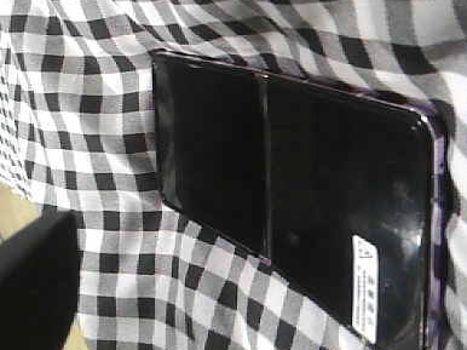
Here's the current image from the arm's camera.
**Question:** How far is the phone at (292, 207) from where the fingertips are, in centimetres? Tell me briefly.
**Answer:** The phone at (292, 207) sits 8 centimeters from the gripper's fingertips.

